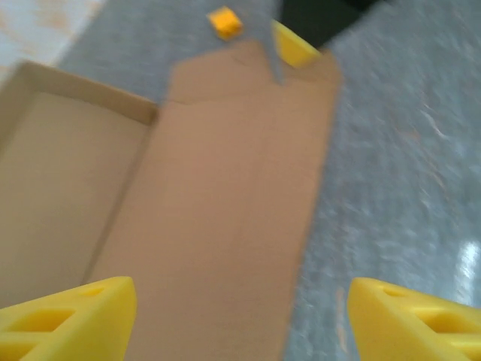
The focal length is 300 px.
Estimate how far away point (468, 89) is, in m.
0.332
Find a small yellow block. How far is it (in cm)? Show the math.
Location: (226, 22)
Endpoints: (215, 29), (236, 17)
Span in the image = √((236 − 215)² + (29 − 17)²) = 24 px
Physical span ≈ 3.6 cm
Depth = focal length × physical span / span in the image = 300 × 3.6 / 24 = 45.0 cm
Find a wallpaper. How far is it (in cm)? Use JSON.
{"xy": [39, 29], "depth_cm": 46.8}
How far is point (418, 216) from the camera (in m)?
0.291
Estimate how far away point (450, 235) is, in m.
0.280
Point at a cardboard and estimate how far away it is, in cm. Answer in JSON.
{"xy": [74, 131], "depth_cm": 36.2}
